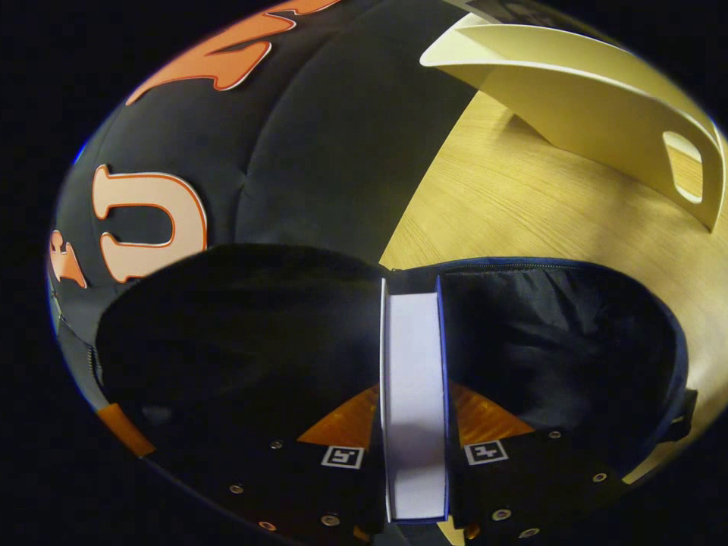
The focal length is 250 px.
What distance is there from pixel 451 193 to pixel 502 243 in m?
0.148

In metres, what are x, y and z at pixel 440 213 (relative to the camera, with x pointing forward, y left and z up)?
(0.372, -0.121, 0.111)

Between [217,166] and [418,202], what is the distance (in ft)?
1.243

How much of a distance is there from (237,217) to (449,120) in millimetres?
436

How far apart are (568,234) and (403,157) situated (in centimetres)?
32.3

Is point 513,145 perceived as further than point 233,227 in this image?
No

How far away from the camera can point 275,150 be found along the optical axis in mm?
325

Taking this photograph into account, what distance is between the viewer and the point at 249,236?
0.417 metres

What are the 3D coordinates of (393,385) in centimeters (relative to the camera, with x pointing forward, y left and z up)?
(11.0, -1.3, -6.4)

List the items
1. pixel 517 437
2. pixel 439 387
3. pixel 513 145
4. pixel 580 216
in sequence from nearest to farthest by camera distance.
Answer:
pixel 517 437, pixel 439 387, pixel 580 216, pixel 513 145

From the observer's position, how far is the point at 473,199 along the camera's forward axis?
30.3 centimetres

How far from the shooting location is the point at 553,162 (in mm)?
184

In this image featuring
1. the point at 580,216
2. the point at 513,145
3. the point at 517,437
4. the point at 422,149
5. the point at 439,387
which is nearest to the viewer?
the point at 517,437

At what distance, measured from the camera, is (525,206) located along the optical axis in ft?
0.727

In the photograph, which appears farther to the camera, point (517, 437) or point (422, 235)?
point (422, 235)

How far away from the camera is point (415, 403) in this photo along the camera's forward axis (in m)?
0.102

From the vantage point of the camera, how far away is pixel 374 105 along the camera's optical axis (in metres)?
0.303

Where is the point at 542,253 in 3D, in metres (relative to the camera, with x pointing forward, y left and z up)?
(0.198, -0.179, 0.024)

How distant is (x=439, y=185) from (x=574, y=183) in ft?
0.807

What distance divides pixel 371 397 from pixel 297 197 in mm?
404

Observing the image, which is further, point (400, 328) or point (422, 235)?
point (422, 235)

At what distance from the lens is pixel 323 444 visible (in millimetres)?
73

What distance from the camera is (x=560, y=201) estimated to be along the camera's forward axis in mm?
180
